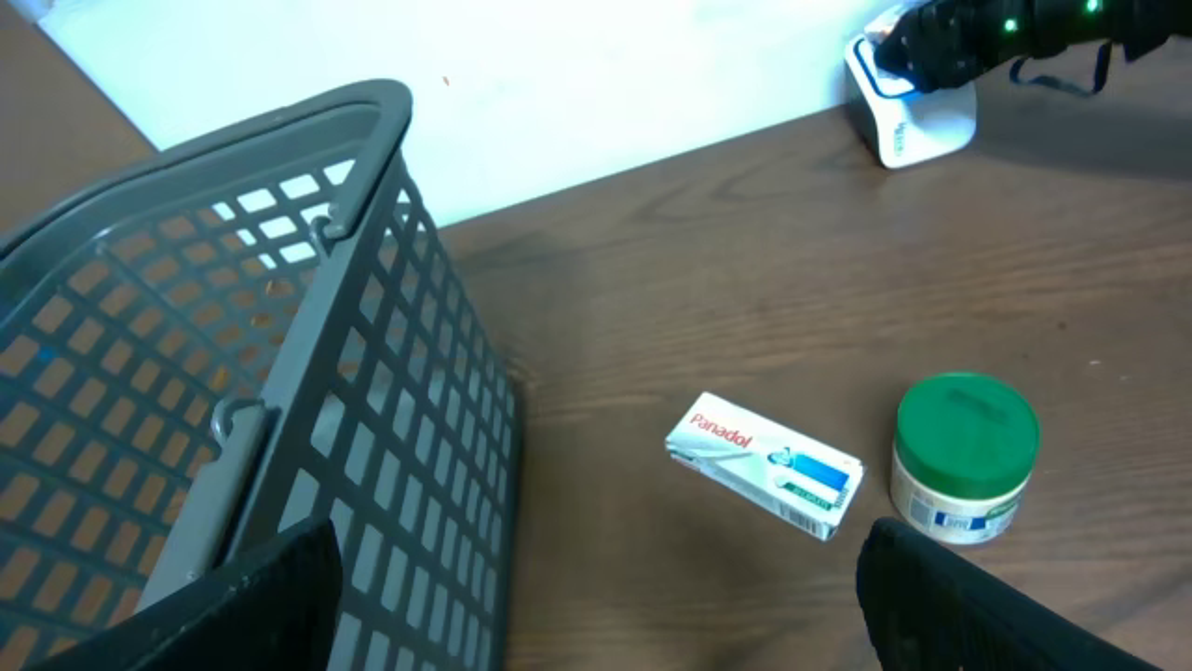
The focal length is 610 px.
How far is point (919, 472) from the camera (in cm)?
31.4
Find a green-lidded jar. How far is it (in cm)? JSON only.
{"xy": [965, 437], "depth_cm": 30.7}
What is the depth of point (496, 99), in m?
0.66
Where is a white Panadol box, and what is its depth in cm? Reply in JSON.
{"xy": [796, 476], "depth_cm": 37.6}
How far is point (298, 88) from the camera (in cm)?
63.5
